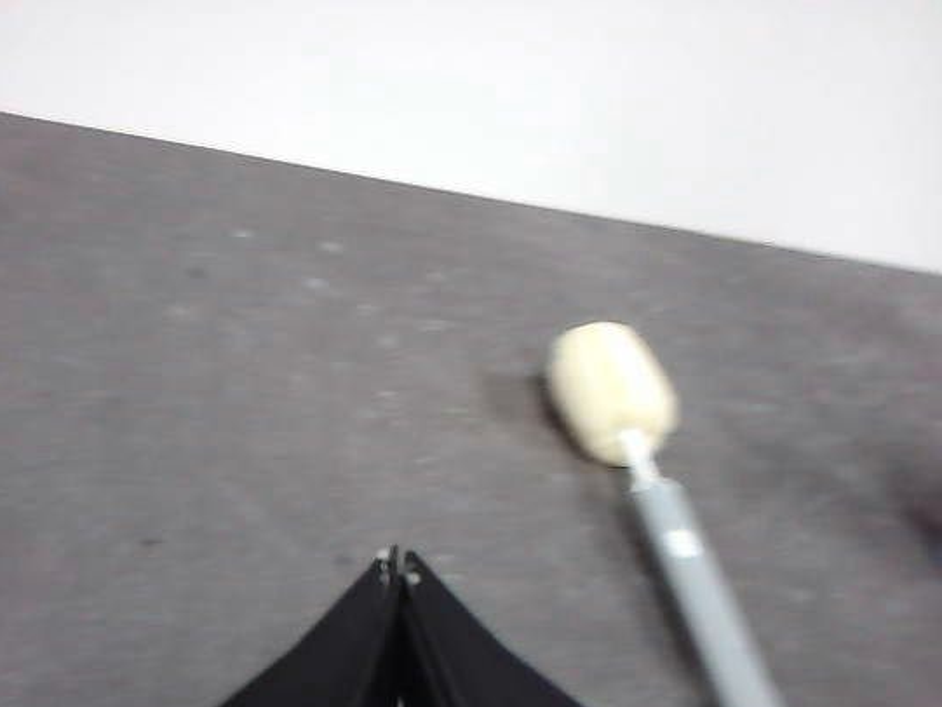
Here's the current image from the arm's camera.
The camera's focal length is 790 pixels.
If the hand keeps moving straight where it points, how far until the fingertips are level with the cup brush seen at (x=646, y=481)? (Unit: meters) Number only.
0.221
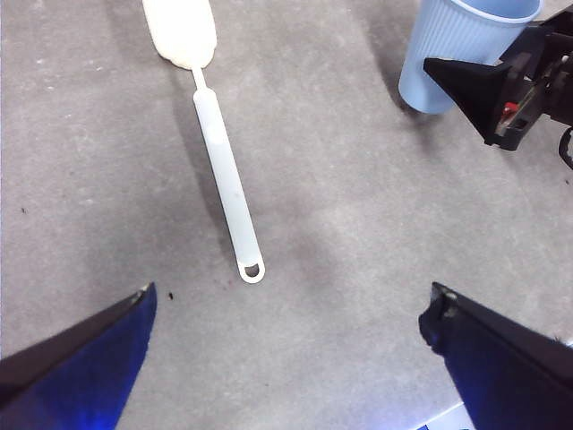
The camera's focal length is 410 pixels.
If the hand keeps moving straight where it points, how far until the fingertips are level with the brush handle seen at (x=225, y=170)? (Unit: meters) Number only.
0.198
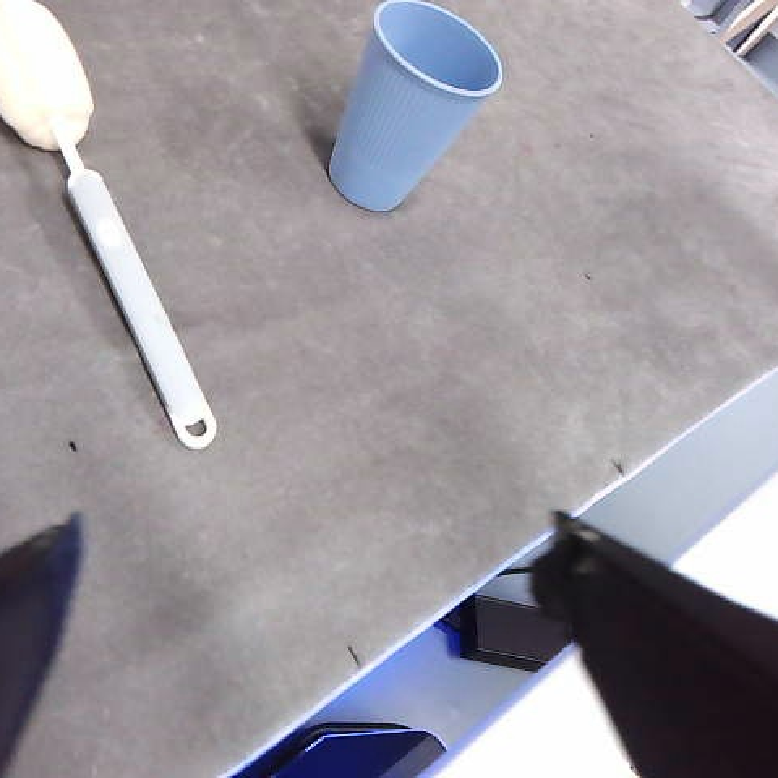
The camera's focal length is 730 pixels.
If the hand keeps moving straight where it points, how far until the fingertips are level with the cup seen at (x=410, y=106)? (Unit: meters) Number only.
0.338
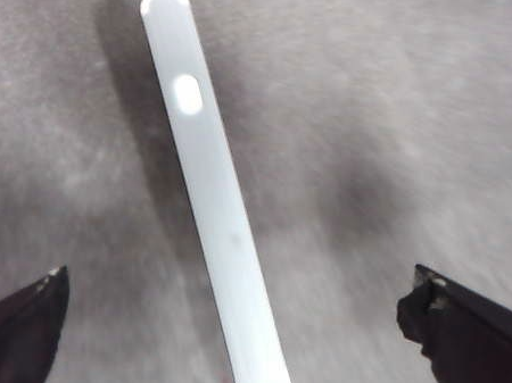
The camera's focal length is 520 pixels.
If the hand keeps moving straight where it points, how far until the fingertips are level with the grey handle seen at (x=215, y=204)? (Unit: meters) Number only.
0.057
